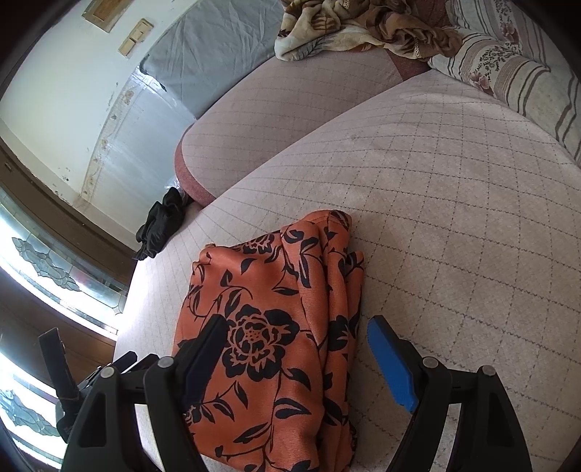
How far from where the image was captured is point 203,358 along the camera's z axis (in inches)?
3.18

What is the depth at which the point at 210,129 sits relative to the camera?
0.506 metres

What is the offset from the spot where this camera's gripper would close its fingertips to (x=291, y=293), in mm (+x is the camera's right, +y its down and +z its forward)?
(-4, -6, 46)

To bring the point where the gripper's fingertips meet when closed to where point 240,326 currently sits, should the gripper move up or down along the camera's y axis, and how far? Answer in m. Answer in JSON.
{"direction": "down", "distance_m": 0.024}

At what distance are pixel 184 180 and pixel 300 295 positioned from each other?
621 millimetres

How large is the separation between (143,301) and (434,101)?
85.6 cm

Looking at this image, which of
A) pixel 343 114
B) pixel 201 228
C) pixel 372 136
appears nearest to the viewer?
pixel 372 136

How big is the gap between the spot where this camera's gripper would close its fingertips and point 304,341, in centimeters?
2.9

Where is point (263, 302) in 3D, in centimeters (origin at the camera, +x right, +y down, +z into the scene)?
(-2.6, 3.9, 17.8)

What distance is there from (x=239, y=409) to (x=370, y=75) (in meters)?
0.606

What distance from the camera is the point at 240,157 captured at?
0.536 m

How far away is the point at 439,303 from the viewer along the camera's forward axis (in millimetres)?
140

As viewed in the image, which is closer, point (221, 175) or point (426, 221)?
point (426, 221)

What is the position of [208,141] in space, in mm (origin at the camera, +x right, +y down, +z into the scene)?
(-233, -309, 517)

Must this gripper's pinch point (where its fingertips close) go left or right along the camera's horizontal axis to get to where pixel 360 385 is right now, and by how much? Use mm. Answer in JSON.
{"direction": "right", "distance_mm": 49}

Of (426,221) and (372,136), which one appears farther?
(372,136)

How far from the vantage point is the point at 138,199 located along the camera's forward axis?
96.0 cm

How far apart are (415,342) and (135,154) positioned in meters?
1.155

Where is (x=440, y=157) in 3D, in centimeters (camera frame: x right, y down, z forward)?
(16.7, -11.2, 19.7)

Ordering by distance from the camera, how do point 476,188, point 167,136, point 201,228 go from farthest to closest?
point 167,136 → point 201,228 → point 476,188

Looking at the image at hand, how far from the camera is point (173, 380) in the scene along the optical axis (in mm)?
62

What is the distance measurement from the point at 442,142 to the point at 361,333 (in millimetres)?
241

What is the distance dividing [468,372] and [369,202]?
20.5 centimetres

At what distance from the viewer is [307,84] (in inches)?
15.56

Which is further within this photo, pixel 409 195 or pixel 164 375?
pixel 409 195

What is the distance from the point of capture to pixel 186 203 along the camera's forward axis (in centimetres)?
68.8

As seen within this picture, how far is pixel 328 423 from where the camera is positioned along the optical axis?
108mm
